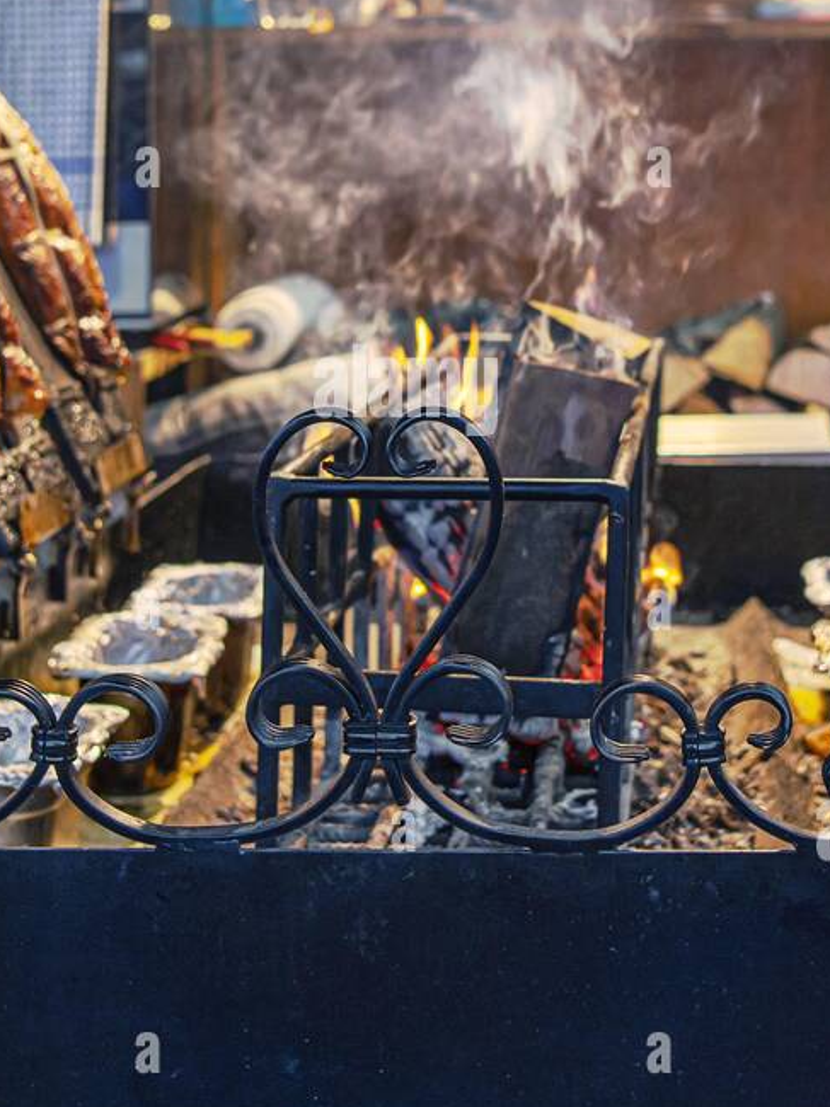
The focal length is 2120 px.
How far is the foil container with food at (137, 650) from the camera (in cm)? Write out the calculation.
Edges: (58, 643), (223, 652)
Actual size ≈ 20.6 cm
Apparent size = sqrt((223 - 58)^2 + (652 - 643)^2) = 165 px
Depth = focal length * actual size / apparent size = 2120 * 20.6 / 165 = 264.7 cm
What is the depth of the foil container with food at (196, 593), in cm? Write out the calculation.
Edges: (131, 593), (263, 593)
Actual size ≈ 18.4 cm
Apparent size = 263 - 131 = 132 px
Depth = focal length * actual size / apparent size = 2120 * 18.4 / 132 = 295.5 cm
